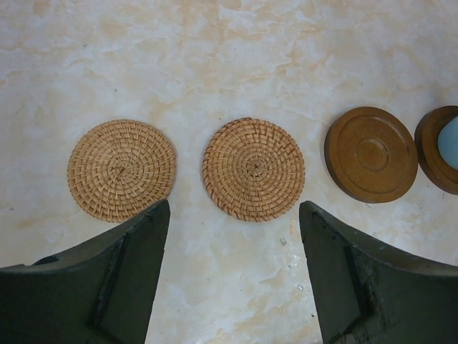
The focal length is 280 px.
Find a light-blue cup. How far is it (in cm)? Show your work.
Pixel: (446, 150)
Edge pixels: (447, 123), (447, 164)
Apparent span = 164 - 123 = 41 px
Real span ≈ 4.7 cm
Depth = focal length × real span / apparent span = 280 × 4.7 / 41 = 32.1 cm
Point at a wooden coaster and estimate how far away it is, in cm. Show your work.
Pixel: (371, 158)
Edge pixels: (336, 120), (406, 191)
Apparent span = √((406 - 336)² + (191 - 120)²) = 100 px
Real span ≈ 10.9 cm
Depth = focal length × real span / apparent span = 280 × 10.9 / 100 = 30.5 cm
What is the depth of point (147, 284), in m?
0.114
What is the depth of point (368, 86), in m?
0.336
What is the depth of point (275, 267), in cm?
27.4
